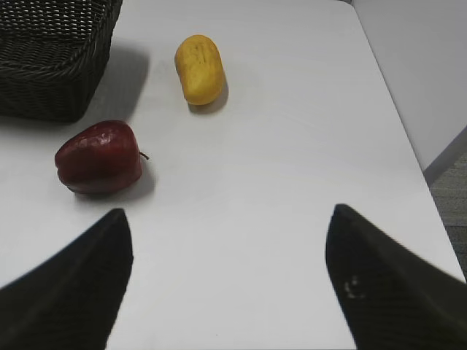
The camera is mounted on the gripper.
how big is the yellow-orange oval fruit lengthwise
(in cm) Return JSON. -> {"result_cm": 10.1}
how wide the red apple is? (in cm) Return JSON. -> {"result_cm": 8.0}
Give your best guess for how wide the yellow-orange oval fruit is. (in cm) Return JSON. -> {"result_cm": 5.8}
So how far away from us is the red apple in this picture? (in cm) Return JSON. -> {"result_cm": 33.1}
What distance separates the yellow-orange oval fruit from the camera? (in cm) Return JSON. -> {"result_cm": 44.1}
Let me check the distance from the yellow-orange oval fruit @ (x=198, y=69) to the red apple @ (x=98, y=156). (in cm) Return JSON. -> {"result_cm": 17.4}
